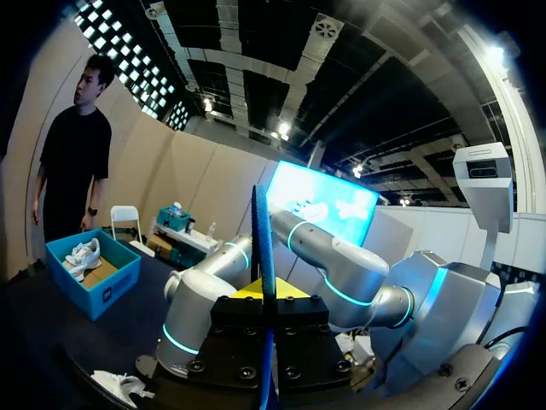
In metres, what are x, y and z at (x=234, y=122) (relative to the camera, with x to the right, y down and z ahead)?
(-1.582, -3.673, 6.924)

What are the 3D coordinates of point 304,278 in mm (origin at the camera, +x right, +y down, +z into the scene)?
(423, 878, 2133)

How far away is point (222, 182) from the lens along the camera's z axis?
2329 mm

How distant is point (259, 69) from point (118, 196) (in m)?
4.67

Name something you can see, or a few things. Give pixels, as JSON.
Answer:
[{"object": "insole", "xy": [263, 240]}]

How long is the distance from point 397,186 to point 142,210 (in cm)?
828.8

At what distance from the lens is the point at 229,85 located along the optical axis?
4.98 m

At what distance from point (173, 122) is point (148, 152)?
483.0cm

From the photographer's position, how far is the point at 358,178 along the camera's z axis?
7020 millimetres

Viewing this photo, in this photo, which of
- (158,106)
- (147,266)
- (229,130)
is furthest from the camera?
(229,130)

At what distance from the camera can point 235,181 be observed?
7.580 ft

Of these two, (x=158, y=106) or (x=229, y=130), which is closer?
(x=158, y=106)

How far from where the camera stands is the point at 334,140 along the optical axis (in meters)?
5.87

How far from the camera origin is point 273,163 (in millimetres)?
2259

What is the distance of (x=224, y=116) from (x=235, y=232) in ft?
21.07

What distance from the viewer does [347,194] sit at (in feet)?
4.97

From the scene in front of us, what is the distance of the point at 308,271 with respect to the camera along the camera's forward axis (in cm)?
213.6

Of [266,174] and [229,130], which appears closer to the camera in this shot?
[266,174]
